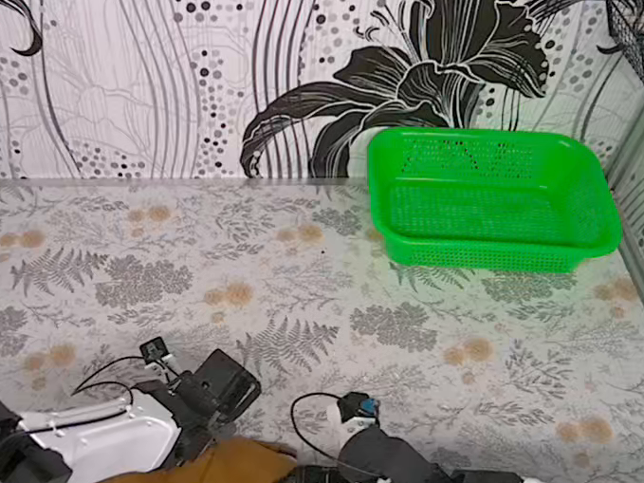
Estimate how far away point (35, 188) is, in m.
1.235
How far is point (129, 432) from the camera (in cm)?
59.2
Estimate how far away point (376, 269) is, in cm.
111.6
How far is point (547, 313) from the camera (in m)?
1.062
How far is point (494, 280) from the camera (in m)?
1.103
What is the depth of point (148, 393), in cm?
67.2
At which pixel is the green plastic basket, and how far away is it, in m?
(474, 198), 1.214 m
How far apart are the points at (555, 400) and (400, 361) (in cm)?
21.6
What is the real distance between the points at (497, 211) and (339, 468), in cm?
69.4
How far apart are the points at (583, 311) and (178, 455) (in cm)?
70.7
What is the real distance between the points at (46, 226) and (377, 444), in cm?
74.0
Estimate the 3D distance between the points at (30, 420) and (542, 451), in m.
0.694
